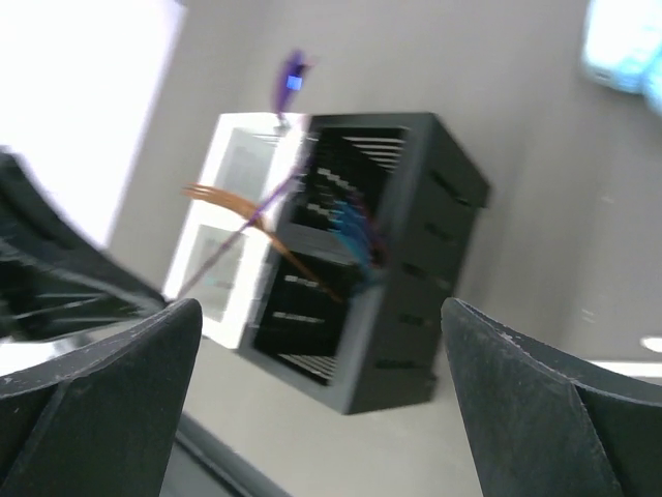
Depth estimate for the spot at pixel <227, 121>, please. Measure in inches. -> The spot at pixel <227, 121> sits about 15 inches away.
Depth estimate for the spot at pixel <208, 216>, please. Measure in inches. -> The spot at pixel <208, 216> sits about 14 inches away.
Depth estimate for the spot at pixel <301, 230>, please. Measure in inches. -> The spot at pixel <301, 230> sits about 11 inches away.
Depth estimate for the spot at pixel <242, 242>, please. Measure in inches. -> The spot at pixel <242, 242> sits about 16 inches away.
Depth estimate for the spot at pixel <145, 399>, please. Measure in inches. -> The spot at pixel <145, 399> sits about 4 inches away.
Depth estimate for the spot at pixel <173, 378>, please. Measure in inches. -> The spot at pixel <173, 378> sits about 5 inches away.
